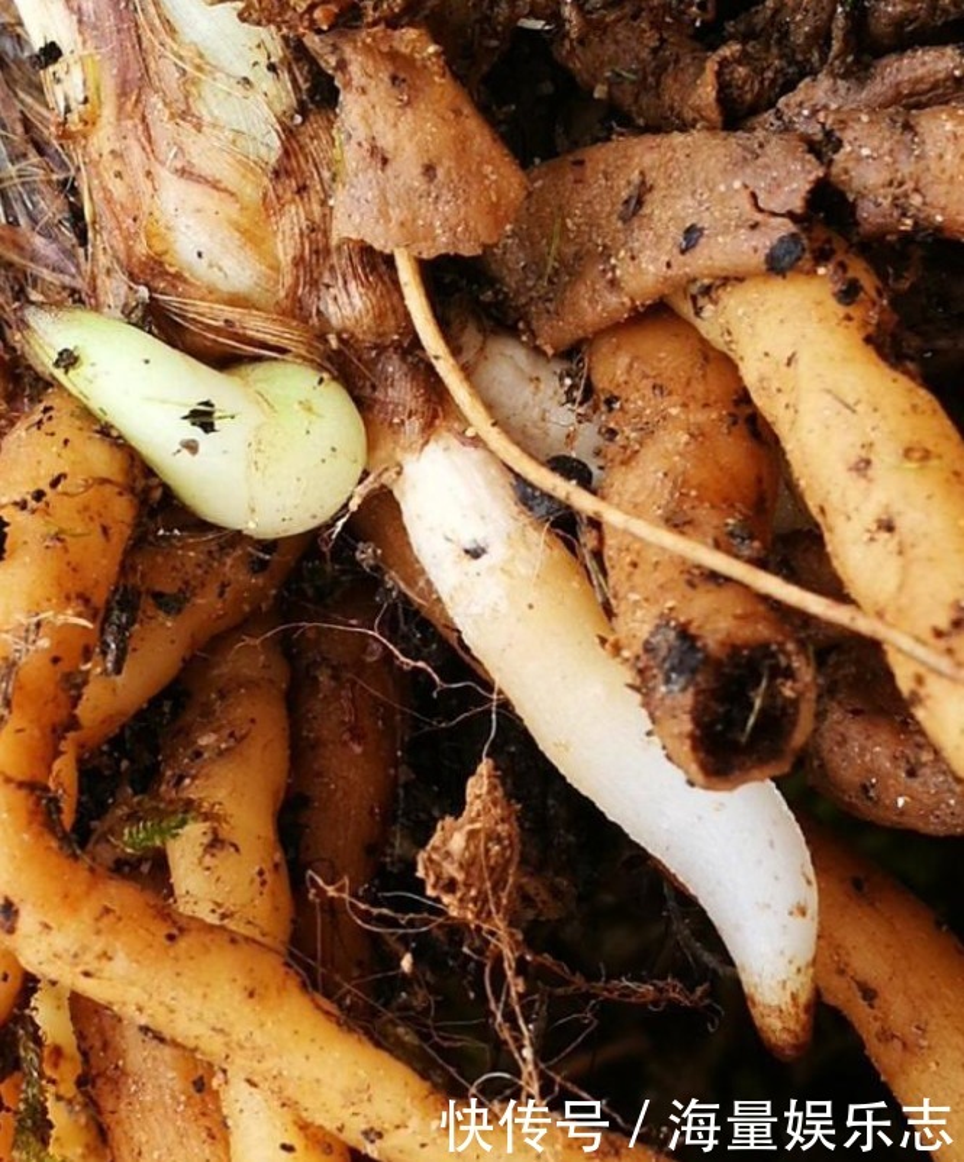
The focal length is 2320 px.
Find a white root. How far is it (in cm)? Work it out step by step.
Position in the image: (611, 725)
Edges: (410, 455), (811, 1012)
Size in pixels = √((811 − 410)² + (1012 − 455)²) = 686 px
Actual size ≈ 5.0 cm
Depth = focal length × actual size / size in pixels = 2320 × 5.0 / 686 = 16.9 cm
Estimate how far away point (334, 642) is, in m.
0.19
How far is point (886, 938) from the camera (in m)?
0.18
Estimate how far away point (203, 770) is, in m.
0.18
